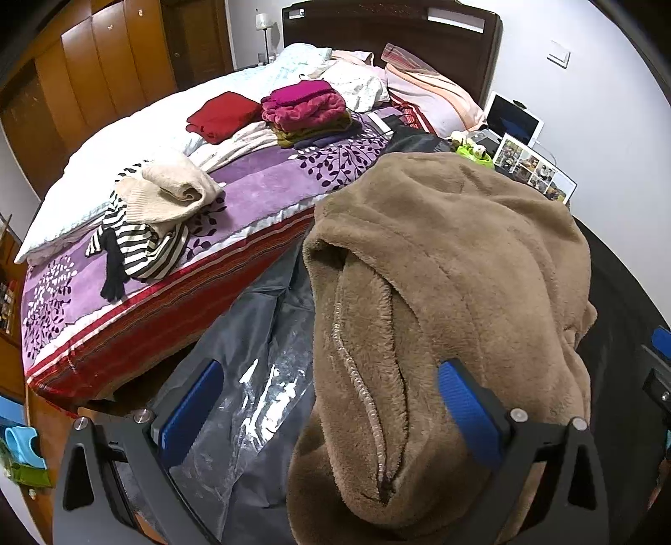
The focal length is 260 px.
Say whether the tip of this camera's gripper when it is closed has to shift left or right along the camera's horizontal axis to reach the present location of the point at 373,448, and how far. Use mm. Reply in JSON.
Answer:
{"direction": "right", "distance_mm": 22}

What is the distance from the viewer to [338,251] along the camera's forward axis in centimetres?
19.1

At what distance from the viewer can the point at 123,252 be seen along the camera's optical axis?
0.513 m

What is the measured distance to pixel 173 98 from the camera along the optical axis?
1.023 m

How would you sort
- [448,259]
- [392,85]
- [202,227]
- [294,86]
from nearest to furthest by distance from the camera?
[448,259], [202,227], [294,86], [392,85]

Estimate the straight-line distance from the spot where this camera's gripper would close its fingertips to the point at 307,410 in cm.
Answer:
7.6

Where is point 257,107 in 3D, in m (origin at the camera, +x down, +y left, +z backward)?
(-0.668, 0.273, -0.768)

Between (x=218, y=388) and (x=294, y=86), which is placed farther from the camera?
(x=294, y=86)

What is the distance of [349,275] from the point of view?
16.2 cm

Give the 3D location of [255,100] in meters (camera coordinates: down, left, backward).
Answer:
(-0.745, 0.304, -0.810)

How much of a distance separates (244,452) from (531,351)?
0.644 ft

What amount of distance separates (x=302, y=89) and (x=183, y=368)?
0.892 metres

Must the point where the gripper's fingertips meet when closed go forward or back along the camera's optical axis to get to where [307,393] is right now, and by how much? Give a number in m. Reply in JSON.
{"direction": "forward", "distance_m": 0.053}

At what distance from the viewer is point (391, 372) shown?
12.6cm

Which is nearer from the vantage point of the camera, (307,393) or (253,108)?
(307,393)

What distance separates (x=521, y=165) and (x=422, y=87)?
529mm

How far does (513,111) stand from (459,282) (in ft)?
3.089

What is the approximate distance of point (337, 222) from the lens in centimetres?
18.0

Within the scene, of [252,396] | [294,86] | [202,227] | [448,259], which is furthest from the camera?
[294,86]

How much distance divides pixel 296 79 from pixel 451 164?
3.791 feet

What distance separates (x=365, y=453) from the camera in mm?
110

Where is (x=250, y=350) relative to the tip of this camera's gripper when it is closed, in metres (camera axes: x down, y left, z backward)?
(0.018, 0.066, -0.072)

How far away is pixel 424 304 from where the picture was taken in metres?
0.119

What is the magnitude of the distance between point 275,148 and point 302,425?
0.815m

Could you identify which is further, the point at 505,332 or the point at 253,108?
the point at 253,108

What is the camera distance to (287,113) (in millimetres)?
661

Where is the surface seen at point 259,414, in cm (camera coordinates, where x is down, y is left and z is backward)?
(9.8, 5.5, -17.5)
